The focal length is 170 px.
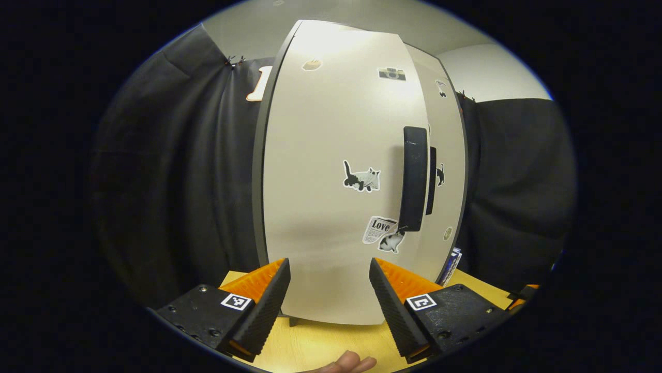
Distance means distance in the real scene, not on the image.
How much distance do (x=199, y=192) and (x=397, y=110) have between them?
0.909 m

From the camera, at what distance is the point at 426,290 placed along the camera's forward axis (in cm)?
7.4

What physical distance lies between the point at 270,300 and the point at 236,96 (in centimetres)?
108.1

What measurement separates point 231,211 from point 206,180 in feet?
0.765

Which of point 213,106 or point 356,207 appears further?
point 213,106

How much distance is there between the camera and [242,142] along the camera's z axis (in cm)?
77.6

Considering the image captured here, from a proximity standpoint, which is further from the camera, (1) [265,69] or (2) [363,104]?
(1) [265,69]

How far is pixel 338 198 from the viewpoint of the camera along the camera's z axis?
0.212 meters

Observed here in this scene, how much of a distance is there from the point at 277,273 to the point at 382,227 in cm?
15.8

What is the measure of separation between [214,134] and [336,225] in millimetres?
827

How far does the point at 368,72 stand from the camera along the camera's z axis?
0.634 ft

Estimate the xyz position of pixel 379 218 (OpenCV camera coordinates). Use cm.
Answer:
(6.7, 4.7, 21.7)

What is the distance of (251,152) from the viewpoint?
786 millimetres

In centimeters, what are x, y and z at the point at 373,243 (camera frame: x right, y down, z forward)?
(6.1, 9.1, 22.1)

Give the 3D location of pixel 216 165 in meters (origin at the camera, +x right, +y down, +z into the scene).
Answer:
(-0.563, -0.131, 0.668)

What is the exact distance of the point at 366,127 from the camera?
20.3 cm

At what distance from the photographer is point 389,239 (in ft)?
0.718

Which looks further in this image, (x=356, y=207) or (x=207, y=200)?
(x=207, y=200)

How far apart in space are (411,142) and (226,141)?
869 millimetres

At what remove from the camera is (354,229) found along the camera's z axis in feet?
0.715

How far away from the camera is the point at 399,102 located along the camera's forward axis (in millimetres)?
198
